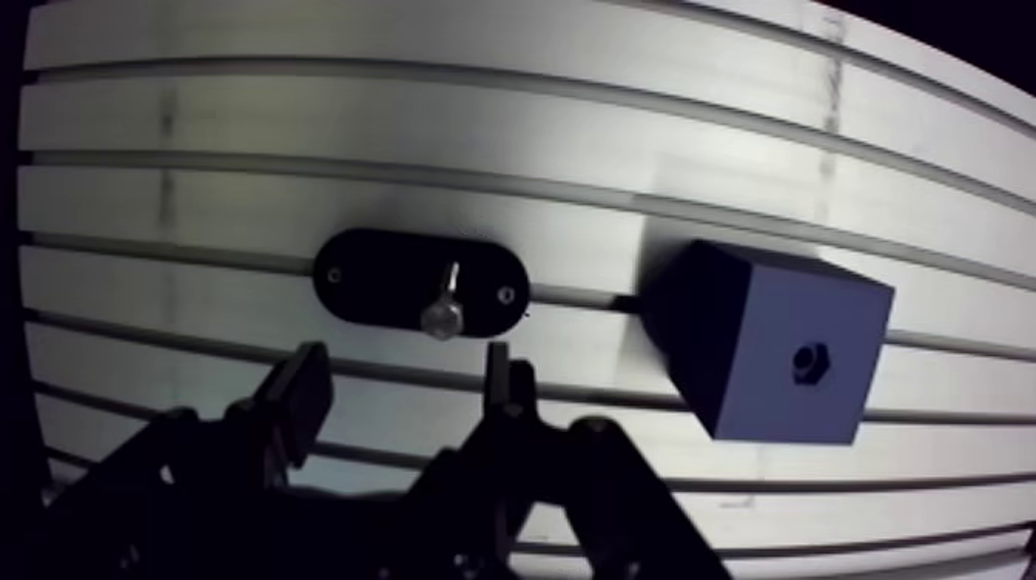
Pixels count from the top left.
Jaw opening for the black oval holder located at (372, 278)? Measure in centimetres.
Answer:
About 4.5 centimetres, judging by the image.
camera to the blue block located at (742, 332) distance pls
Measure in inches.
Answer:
Somewhere near 8.6 inches.
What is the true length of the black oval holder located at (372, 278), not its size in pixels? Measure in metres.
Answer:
0.104 metres, roughly.
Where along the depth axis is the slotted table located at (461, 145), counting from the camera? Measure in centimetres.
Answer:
26.8 centimetres or so.
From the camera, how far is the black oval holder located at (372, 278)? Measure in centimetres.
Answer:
Approximately 27.2 centimetres.
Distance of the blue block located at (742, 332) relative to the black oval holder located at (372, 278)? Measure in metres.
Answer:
I get 0.166 metres.
